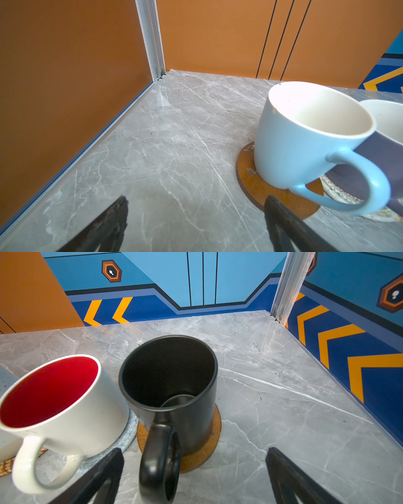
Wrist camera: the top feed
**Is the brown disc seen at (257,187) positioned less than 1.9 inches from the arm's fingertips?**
no

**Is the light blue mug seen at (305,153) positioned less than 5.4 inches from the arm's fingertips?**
yes

